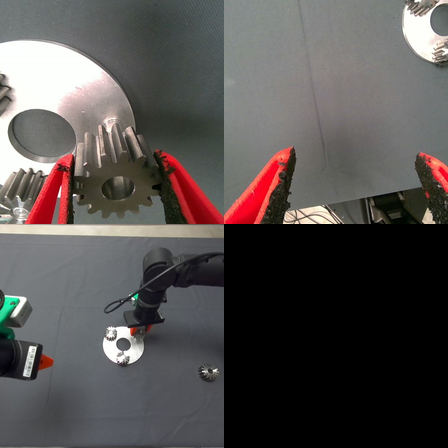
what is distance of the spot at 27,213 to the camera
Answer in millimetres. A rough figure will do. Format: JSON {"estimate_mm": 130}
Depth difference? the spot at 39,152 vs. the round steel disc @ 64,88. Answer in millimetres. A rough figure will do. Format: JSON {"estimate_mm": 33}
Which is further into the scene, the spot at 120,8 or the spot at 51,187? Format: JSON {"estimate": "spot at 120,8"}
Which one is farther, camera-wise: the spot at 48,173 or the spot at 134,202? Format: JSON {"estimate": "spot at 48,173"}
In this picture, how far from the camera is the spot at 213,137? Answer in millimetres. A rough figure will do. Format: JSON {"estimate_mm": 146}
